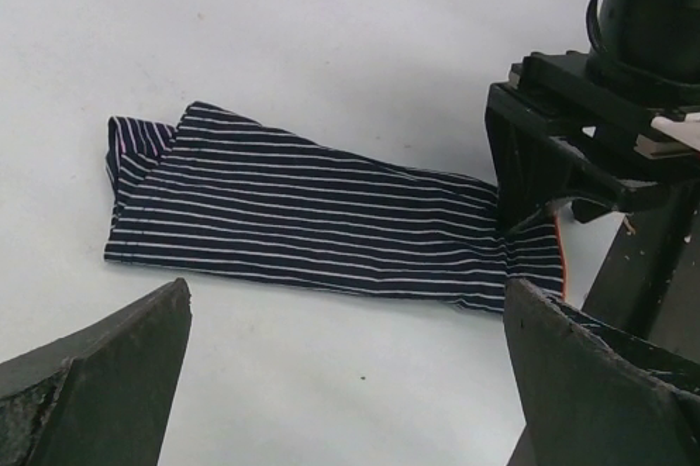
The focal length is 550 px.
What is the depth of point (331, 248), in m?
0.310
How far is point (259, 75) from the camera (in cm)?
37.9
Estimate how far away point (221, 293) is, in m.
0.309
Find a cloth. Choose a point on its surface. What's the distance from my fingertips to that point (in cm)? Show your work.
Where the fingertips would meet: at (344, 295), depth ≈ 14.9 cm
Cloth: at (226, 196), depth ≈ 32.1 cm
Forward = object depth − fingertip depth = 32.1 − 14.9 = 17.2 cm
Right of the fingertips ≈ -7.1 cm
Down from the fingertips ≈ -3.7 cm
Total distance = √(forward² + right² + down²) = √(17.2² + (-7.1)² + (-3.7)²) = 19.0 cm
